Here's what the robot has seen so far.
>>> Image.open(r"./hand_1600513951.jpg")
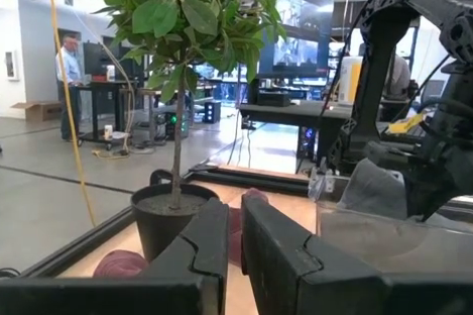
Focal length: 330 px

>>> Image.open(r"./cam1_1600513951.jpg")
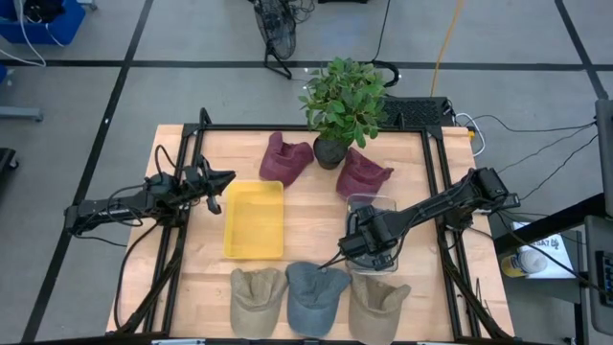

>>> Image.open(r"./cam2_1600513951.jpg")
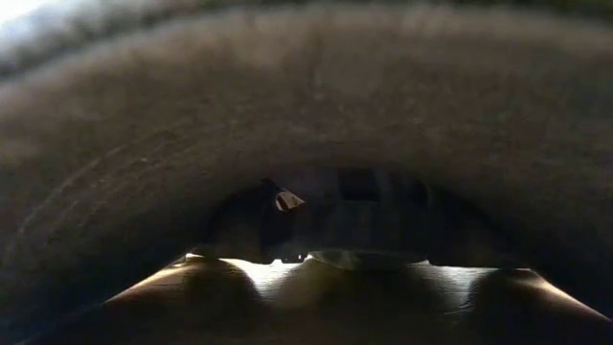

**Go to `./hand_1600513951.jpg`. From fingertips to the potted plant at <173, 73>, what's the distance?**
32.6 centimeters

